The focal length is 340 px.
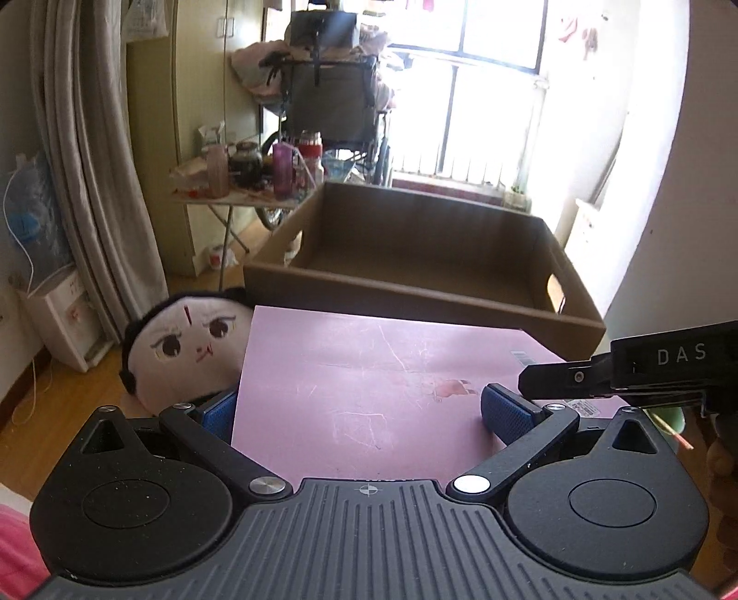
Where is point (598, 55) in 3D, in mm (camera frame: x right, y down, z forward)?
(1126, -1237, 1079)

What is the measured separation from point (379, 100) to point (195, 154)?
84.0cm

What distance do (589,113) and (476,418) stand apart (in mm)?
1835

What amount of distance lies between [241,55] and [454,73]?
4.848ft

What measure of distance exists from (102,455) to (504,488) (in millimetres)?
90

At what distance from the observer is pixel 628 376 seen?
97 mm

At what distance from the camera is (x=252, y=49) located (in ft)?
3.71

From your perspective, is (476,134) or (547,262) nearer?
(547,262)

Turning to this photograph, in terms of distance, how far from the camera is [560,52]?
151.9 centimetres

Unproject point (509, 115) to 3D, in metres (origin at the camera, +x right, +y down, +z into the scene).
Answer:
(0.981, -1.347, 2.031)

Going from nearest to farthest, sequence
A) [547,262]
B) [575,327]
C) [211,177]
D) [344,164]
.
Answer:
1. [575,327]
2. [547,262]
3. [211,177]
4. [344,164]

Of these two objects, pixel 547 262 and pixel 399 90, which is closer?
pixel 547 262

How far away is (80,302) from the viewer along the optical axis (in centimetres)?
89.4

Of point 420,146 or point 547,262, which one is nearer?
point 547,262

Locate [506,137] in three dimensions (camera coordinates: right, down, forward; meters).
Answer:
(0.974, -1.208, 2.127)

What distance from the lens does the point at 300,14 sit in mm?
946

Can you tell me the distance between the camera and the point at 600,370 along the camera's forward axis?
4.32 inches

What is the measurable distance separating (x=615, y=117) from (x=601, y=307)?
1165mm

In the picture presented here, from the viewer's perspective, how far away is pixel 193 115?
42.72 inches

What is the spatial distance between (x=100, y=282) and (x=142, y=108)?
0.69 meters

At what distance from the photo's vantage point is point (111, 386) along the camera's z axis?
3.053 ft

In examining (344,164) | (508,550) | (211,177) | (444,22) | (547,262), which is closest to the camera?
(508,550)

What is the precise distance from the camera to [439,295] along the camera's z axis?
0.31 meters
